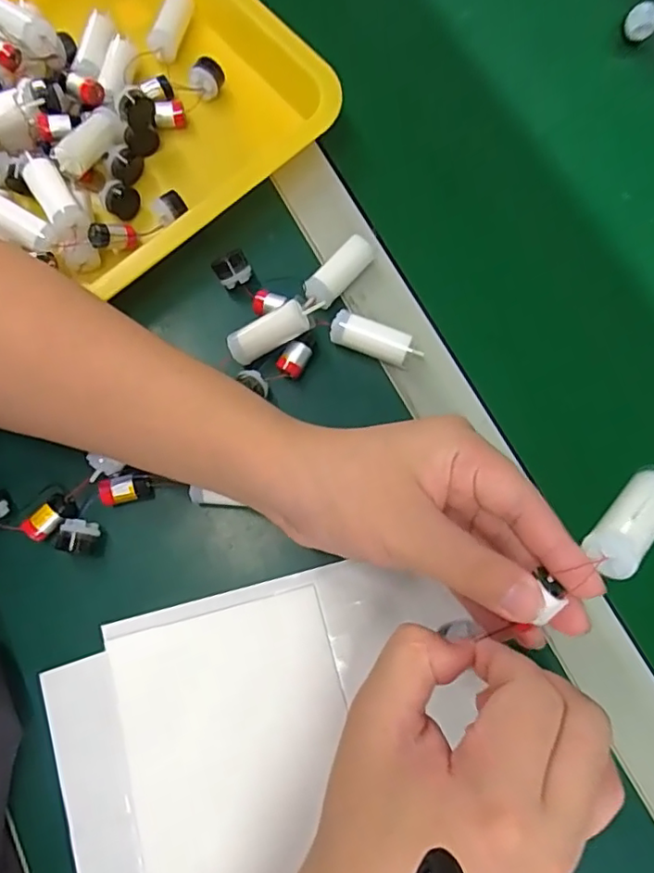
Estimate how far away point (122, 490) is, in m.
0.33
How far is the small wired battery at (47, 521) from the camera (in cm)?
32.4
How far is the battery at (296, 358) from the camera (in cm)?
34.7
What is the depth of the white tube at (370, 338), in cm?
35.0
